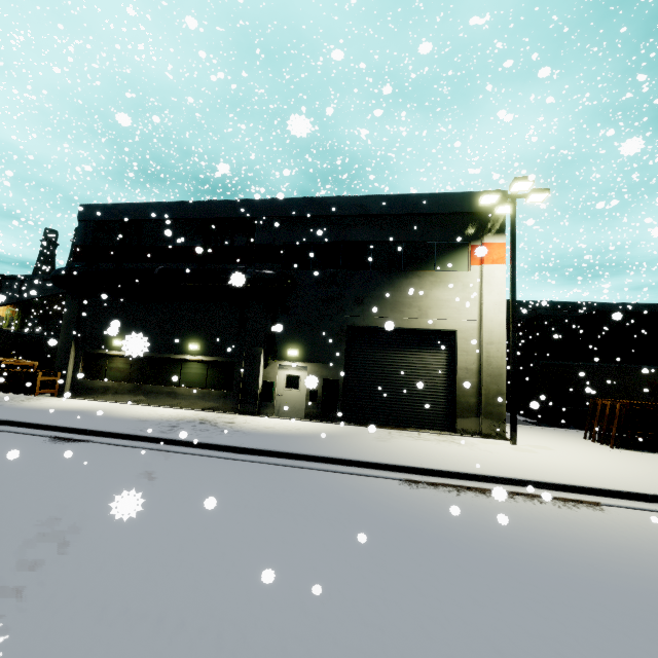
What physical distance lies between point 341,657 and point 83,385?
788 inches

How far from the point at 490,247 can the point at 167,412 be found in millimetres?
16086

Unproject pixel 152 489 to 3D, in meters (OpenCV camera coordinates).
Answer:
(-3.48, 3.18, 6.50)

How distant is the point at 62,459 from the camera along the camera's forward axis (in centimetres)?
802

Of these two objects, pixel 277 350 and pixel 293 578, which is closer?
pixel 293 578

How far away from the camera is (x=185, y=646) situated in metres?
3.01

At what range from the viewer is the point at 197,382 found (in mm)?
16812

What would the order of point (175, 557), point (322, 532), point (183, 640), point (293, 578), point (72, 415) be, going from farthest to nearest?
point (72, 415) > point (322, 532) > point (175, 557) > point (293, 578) > point (183, 640)

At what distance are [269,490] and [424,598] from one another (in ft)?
12.6

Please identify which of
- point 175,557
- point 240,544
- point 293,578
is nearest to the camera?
point 293,578

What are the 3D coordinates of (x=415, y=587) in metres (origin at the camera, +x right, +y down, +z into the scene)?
(1.06, 3.17, 4.03)

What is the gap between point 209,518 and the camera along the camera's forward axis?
547 cm

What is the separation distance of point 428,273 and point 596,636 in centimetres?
1338

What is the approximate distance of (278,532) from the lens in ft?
16.9

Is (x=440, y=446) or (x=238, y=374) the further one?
(x=238, y=374)

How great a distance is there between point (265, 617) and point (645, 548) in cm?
625

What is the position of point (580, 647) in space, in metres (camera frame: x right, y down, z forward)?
(2.51, 3.17, 3.28)

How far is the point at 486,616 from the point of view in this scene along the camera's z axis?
360 centimetres

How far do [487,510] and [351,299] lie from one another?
10768mm

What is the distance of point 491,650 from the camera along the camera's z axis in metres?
3.18

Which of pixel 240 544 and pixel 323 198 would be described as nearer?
pixel 240 544

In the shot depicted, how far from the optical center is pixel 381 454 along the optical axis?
9391mm

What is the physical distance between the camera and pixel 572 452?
450 inches
